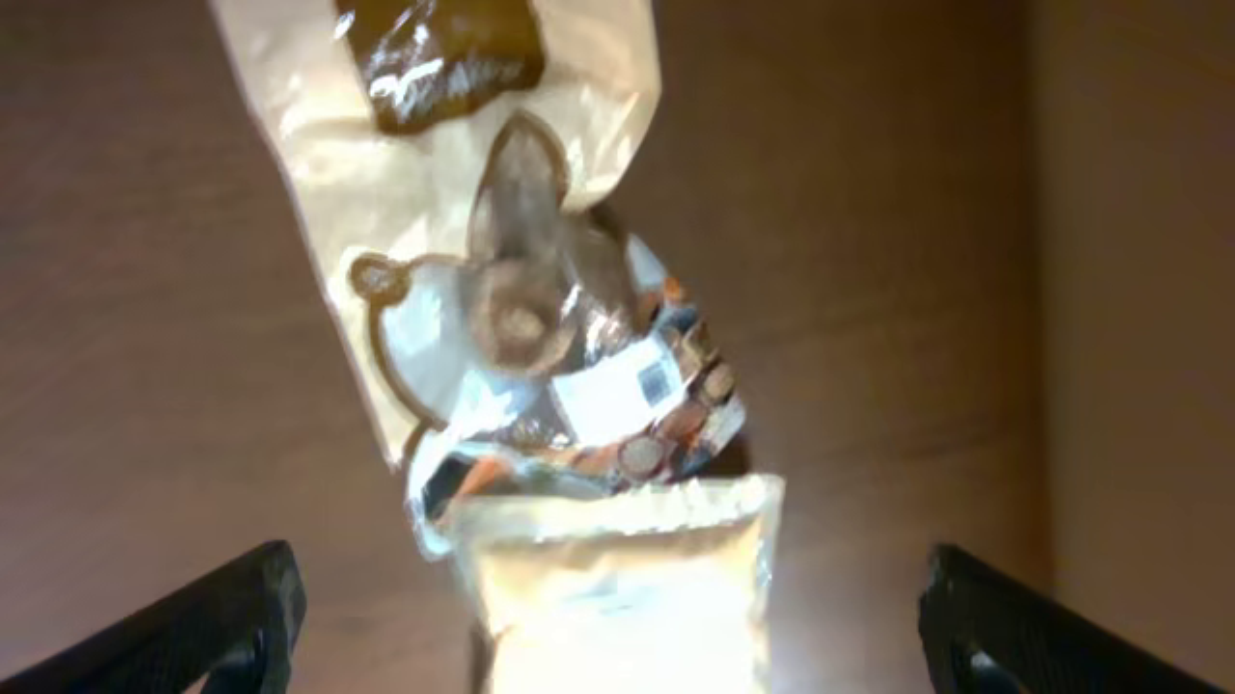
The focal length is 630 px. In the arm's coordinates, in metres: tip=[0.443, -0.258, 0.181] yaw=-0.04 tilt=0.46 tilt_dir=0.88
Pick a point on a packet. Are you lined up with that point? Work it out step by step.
Packet: at (614, 585)
Where the gripper would land: (491, 398)
Error right in the picture ≈ 0.051 m
Error up in the picture ≈ -0.082 m
Picture right, in the arm's axes = (cos(yaw), sin(yaw)) = (cos(-0.04), sin(-0.04)) = (0.999, -0.040)
Picture up, in the arm's axes = (-sin(yaw), cos(yaw)) = (0.040, 0.999)
Move = error right × picture right + error up × picture up = 0.051 × (0.999, -0.040) + (-0.082) × (0.040, 0.999) = (0.048, -0.084) m
New position = tip + move = (0.443, -0.258) + (0.048, -0.084) = (0.491, -0.342) m
Distance to move = √(0.048² + (-0.084)²) = 0.097 m
Lined up (within 0.02 m)? 0.097 ≥ 0.02, so no
